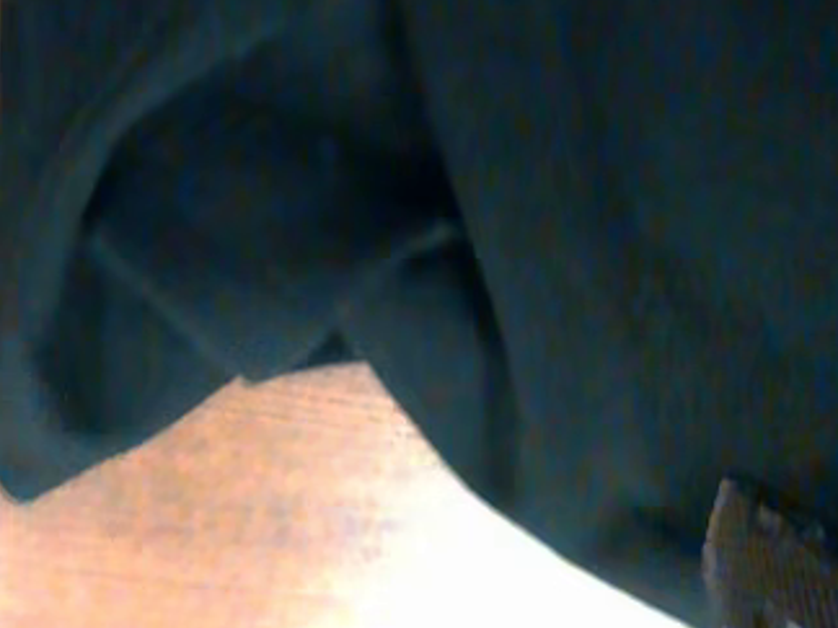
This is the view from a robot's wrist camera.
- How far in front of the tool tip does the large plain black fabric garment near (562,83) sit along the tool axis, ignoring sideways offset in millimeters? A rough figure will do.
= 99
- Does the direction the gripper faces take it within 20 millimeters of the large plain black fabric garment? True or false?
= false
